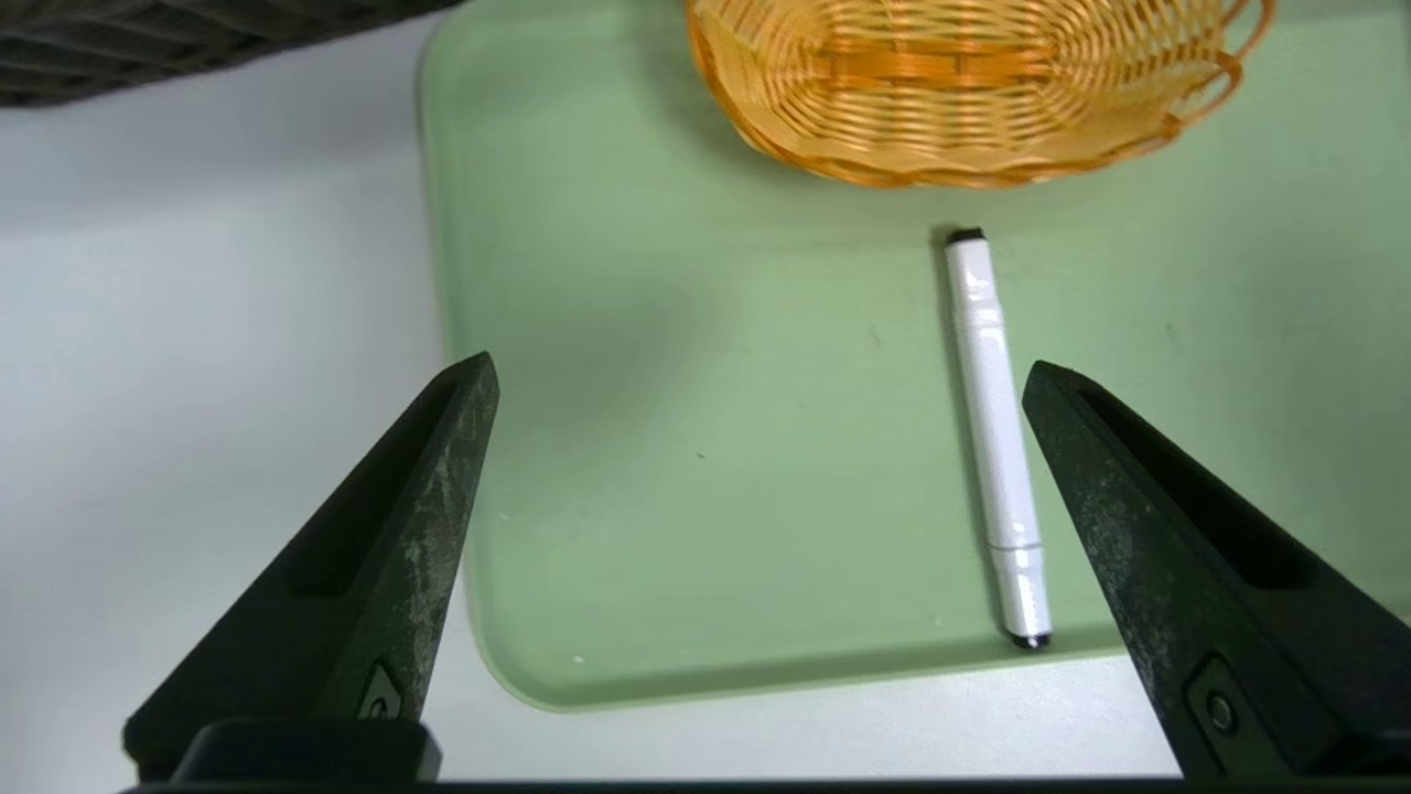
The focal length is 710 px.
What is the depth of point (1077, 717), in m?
0.264
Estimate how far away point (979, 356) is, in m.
0.255
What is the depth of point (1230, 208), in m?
0.269
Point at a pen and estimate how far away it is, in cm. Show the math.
Location: (995, 441)
Edge pixels: (961, 231), (1032, 647)
Size in the image = √((1032 - 961)² + (647 - 231)²) = 422 px
Actual size ≈ 15.2 cm
Depth = focal length × actual size / size in the image = 710 × 15.2 / 422 = 25.6 cm
